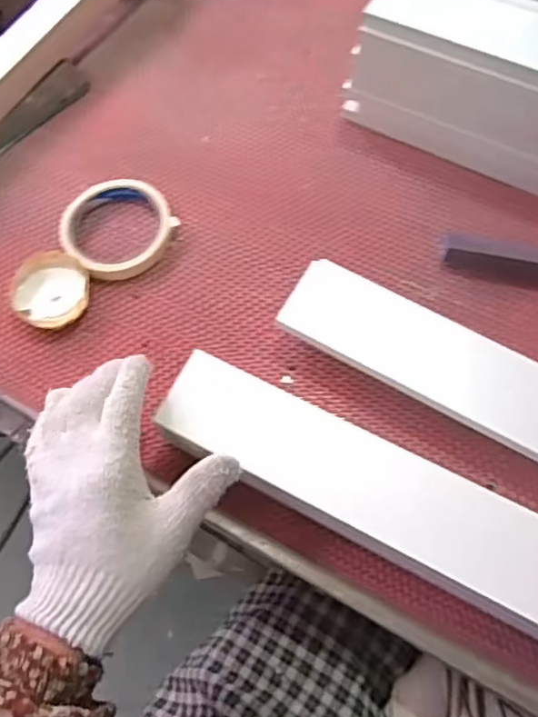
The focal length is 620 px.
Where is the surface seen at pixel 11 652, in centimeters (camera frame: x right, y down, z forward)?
(-13.6, 15.5, 33.0)

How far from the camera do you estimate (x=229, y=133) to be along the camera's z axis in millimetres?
568

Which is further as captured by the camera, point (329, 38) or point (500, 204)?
point (329, 38)

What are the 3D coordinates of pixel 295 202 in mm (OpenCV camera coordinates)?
(23, -138, 542)

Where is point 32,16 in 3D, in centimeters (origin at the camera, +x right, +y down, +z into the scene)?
(-22.5, -32.5, 56.0)

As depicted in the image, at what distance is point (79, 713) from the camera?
0.32m

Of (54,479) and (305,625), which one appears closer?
(54,479)

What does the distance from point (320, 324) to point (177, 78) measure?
1.007 ft

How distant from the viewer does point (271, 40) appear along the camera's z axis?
60.8cm

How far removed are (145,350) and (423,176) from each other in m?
0.29

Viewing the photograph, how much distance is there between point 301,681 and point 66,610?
202mm

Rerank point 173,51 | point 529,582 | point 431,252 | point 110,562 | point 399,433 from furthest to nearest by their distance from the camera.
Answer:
point 173,51 > point 431,252 > point 399,433 > point 529,582 > point 110,562

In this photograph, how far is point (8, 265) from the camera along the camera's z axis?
0.52 meters

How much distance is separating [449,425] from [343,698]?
0.20m

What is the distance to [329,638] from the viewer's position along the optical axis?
469 mm

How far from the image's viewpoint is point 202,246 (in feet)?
1.72

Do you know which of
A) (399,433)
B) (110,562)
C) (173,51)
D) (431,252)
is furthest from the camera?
(173,51)

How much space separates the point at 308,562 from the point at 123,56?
1.642 feet

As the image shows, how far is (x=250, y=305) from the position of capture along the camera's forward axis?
50.6 cm

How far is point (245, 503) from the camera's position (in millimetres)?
438

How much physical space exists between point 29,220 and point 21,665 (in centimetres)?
36.4

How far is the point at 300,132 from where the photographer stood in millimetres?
567

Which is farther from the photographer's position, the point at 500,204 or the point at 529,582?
the point at 500,204
